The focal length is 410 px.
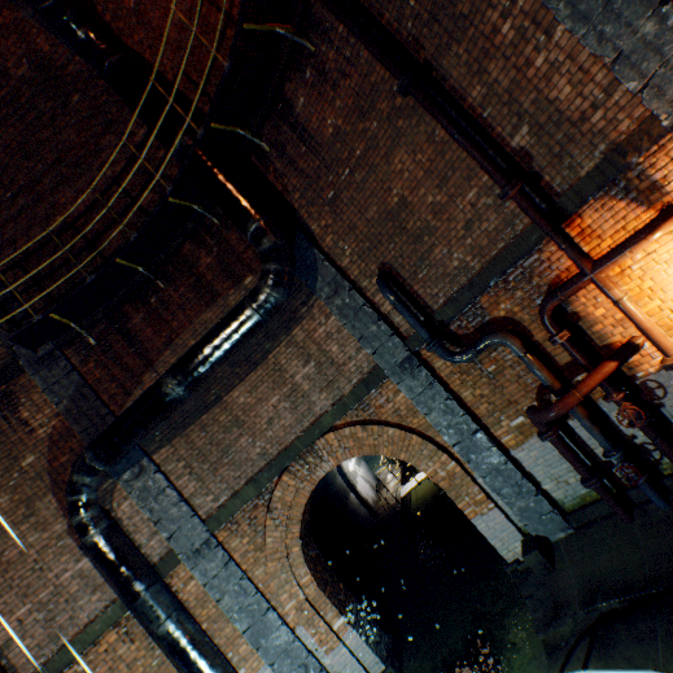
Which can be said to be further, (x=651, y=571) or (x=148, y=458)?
(x=148, y=458)

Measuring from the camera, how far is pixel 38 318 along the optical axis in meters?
8.08

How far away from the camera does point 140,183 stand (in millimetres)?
9213

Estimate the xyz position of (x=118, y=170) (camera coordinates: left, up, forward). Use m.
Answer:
(4.56, 3.49, 9.20)

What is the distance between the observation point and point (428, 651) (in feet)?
26.9

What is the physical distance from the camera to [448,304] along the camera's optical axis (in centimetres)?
700

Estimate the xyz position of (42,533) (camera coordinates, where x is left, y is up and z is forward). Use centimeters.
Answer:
(539, -365, 792)

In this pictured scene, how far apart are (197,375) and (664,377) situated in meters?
7.23

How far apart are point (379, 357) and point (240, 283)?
336 cm

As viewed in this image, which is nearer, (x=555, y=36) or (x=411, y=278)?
(x=555, y=36)

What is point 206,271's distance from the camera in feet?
29.8

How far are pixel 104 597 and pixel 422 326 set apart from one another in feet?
24.9

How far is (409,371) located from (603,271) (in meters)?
3.61

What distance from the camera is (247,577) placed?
26.7 feet

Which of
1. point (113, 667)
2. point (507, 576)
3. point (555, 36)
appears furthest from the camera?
point (507, 576)

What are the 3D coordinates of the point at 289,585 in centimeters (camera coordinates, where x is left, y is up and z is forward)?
(90, -496, 818)

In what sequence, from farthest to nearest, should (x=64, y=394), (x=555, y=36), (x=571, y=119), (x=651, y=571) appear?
(x=64, y=394), (x=651, y=571), (x=571, y=119), (x=555, y=36)

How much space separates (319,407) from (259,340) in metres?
1.89

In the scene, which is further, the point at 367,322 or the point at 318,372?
the point at 318,372

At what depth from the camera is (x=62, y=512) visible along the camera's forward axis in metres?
8.15

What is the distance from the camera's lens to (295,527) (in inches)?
336

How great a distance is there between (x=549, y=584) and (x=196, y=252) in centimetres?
925

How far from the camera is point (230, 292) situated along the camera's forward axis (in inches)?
353
